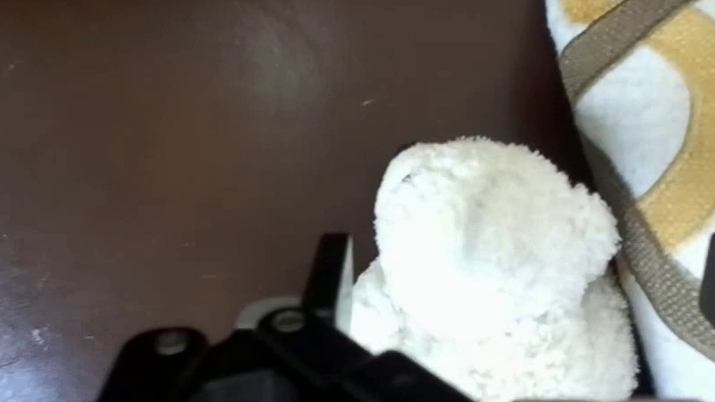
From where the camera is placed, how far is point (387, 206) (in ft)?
0.677

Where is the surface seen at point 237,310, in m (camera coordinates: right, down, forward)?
(-0.046, 0.042, 0.255)

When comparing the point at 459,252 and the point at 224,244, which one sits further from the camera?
the point at 224,244

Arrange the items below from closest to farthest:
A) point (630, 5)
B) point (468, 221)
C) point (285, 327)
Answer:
point (285, 327) < point (468, 221) < point (630, 5)

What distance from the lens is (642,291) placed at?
0.212 meters

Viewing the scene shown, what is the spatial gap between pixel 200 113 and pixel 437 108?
94 millimetres

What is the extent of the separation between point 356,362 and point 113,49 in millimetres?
206

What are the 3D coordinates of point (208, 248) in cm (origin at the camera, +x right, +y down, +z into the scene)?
(-5.7, 1.8, 25.6)

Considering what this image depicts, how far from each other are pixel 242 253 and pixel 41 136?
0.291 feet

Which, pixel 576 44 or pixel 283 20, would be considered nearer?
pixel 576 44

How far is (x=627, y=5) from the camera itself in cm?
22.6

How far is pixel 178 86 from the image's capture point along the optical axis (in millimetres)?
260

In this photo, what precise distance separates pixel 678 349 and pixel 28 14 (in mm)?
265

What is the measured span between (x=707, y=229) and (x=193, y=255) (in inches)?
7.08

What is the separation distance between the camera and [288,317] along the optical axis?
0.385 feet

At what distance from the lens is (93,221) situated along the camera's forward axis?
10.08 inches

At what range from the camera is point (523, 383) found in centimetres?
18.9

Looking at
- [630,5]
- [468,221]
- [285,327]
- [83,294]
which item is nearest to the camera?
[285,327]

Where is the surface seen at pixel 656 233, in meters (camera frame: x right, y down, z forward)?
(0.094, 0.010, 0.200)

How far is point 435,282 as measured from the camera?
19.2 cm

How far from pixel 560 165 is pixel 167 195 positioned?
15.6 centimetres

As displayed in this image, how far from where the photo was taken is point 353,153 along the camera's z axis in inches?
10.23
